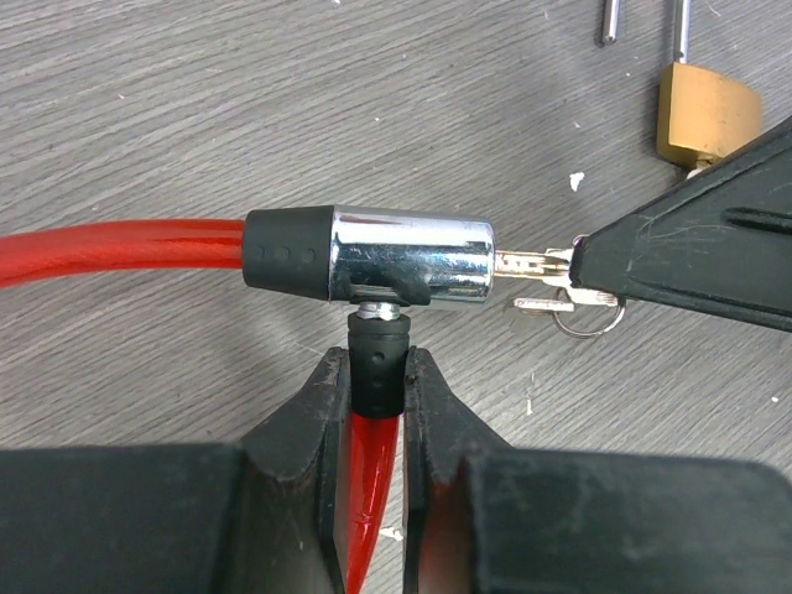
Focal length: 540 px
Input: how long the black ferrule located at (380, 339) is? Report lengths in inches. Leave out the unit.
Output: 1.0
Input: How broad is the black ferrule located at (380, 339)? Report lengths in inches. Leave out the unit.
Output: 0.5
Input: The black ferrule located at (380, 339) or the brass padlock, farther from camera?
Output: brass padlock
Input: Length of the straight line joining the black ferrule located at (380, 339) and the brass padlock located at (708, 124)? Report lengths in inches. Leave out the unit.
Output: 8.8
